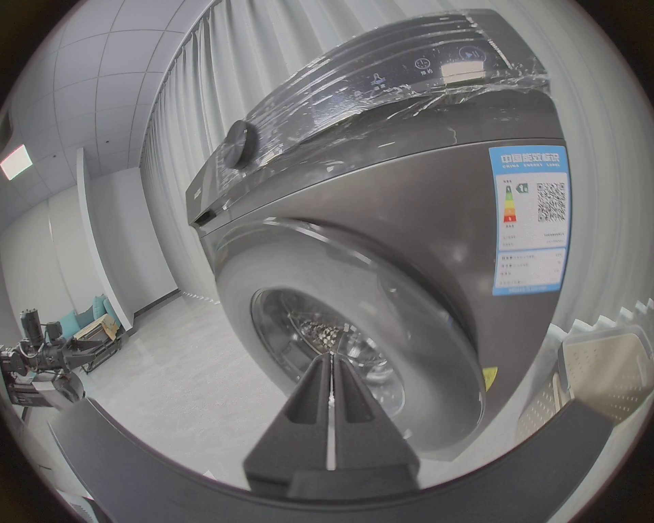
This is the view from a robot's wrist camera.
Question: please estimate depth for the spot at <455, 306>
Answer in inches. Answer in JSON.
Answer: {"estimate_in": 5.2}

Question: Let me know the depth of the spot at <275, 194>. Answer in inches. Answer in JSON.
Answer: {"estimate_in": 7.2}

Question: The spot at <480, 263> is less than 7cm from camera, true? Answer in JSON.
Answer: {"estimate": false}

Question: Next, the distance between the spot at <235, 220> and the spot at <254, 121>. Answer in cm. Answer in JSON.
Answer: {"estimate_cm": 14.1}

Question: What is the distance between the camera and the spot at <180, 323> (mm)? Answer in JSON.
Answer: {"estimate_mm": 1649}

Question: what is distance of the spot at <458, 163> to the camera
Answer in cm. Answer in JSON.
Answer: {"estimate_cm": 9.2}

